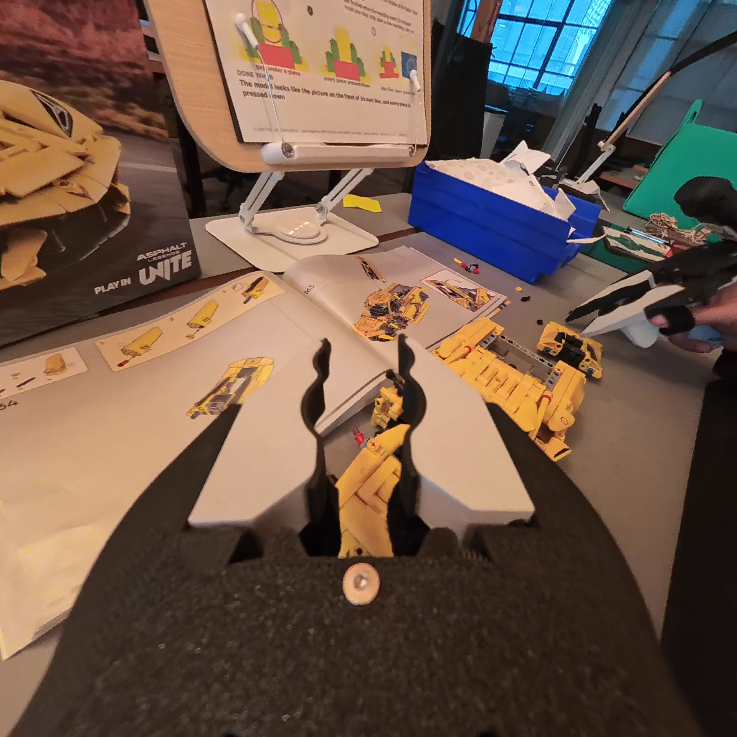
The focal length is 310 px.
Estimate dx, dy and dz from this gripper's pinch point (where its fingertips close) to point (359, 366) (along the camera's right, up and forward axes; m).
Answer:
(-0.008, -0.013, 0.110)

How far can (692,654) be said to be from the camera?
16.5 centimetres

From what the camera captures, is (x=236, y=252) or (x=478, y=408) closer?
(x=478, y=408)

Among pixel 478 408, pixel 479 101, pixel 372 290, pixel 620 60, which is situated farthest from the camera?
pixel 620 60

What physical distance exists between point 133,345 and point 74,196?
0.115 metres

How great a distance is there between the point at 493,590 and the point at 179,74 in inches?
14.13

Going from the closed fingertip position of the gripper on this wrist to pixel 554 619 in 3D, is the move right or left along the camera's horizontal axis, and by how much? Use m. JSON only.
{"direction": "right", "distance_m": 0.028}

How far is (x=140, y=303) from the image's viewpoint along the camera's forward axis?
30.3cm

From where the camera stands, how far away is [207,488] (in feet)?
0.224

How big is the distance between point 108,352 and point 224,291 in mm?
109

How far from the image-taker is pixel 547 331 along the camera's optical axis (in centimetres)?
39.8

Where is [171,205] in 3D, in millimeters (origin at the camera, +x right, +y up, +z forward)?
(-184, 152, 288)

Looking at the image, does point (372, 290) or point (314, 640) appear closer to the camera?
point (314, 640)

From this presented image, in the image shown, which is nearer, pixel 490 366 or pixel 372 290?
pixel 490 366

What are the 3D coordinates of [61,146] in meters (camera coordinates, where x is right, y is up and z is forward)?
(-0.212, 0.153, 0.214)

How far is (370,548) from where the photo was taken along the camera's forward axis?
158 mm

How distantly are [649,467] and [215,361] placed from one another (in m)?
0.389

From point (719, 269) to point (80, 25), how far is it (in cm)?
56.6

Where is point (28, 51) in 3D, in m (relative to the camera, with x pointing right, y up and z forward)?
(-0.203, 0.190, 0.185)

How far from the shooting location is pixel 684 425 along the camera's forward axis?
0.324m

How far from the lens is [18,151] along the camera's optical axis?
199 millimetres

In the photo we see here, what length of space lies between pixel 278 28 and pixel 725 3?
7552mm

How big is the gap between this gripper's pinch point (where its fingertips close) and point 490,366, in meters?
0.118

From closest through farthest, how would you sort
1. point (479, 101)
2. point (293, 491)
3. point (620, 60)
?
point (293, 491), point (479, 101), point (620, 60)

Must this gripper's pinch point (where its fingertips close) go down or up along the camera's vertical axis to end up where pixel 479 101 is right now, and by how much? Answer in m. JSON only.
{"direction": "up", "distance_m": 1.131}

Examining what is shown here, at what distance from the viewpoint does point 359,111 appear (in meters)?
0.349

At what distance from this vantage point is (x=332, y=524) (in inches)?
7.13
